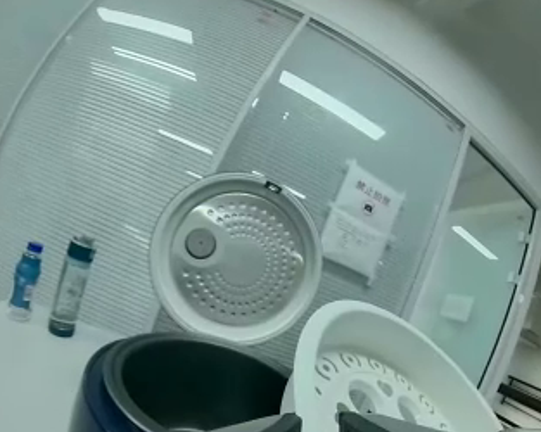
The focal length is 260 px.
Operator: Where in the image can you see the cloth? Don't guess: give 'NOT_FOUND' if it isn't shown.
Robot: NOT_FOUND
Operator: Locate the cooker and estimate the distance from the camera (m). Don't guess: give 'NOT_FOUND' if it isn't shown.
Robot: (170, 389), 0.29 meters
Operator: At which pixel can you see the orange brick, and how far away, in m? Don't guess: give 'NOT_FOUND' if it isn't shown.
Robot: NOT_FOUND
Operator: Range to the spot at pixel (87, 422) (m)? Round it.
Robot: roughly 0.14 meters
